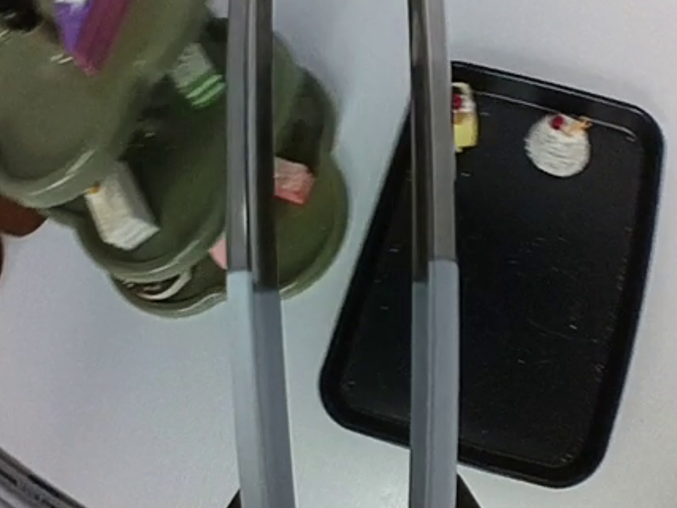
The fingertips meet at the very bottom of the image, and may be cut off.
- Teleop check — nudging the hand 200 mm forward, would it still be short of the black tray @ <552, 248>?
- yes
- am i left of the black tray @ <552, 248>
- yes
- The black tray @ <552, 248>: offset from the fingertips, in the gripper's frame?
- 175 mm to the right, 135 mm down and 334 mm forward
